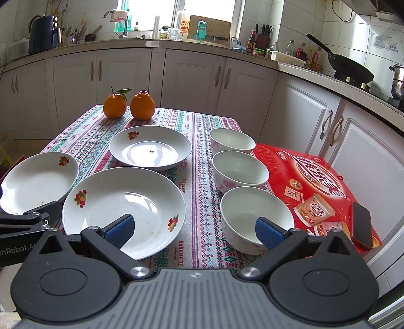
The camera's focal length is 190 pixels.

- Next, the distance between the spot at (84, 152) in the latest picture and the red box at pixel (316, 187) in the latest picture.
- Just about 598 mm.
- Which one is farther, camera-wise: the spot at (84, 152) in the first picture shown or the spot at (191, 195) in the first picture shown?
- The spot at (84, 152) in the first picture shown.
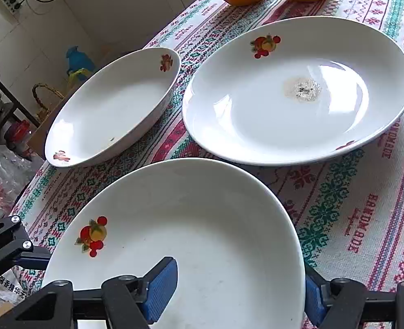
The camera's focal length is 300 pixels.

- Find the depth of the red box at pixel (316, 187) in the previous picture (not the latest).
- It's 438 mm away.
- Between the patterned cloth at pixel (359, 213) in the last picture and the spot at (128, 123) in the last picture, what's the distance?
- 244 mm
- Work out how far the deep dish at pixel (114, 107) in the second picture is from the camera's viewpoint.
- I'd estimate 355 mm.
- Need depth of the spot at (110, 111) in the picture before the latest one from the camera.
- The camera is 525 mm from the spot at (110, 111) in the picture before the latest one.
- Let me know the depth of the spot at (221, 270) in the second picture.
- 154 mm.
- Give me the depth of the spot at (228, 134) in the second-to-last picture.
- About 470 mm from the camera.
